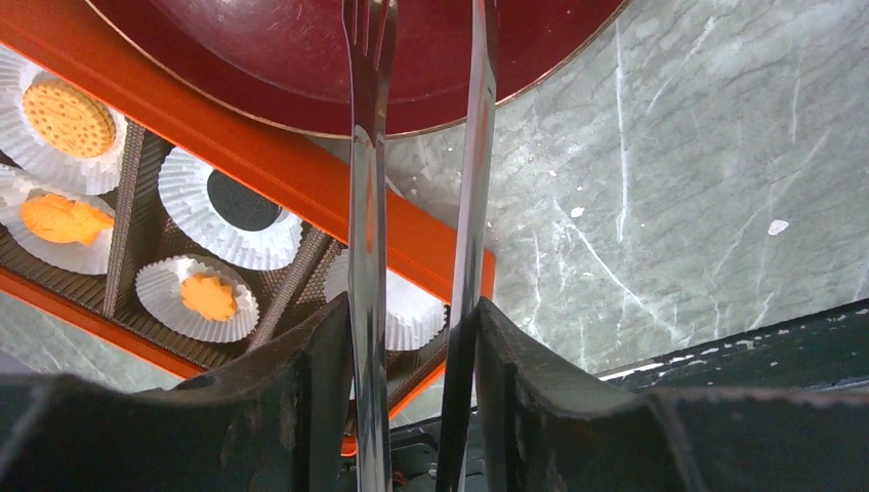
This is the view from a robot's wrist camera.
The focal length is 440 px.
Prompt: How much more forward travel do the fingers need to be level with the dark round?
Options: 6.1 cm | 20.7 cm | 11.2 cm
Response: 11.2 cm

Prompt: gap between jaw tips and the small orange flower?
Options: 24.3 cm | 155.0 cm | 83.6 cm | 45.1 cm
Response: 24.3 cm

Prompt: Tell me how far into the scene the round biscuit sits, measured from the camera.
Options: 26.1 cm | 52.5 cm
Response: 26.1 cm

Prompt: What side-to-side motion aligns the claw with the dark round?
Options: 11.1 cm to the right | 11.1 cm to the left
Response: 11.1 cm to the left

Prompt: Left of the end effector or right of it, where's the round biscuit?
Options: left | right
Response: left

